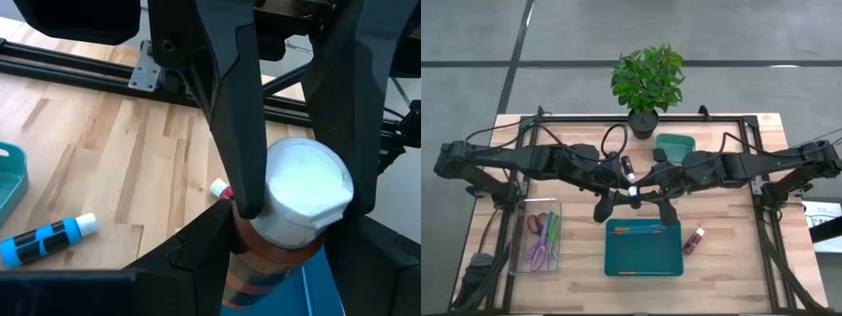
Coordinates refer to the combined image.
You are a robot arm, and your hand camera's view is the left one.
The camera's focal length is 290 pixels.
open gripper how much for the blue bottle located at (44, 238)? Use centimetres. Number only.

3.6

If you measured from the camera, would the paint bottle located at (307, 186) or the blue bottle located at (44, 238) be closer?

paint bottle

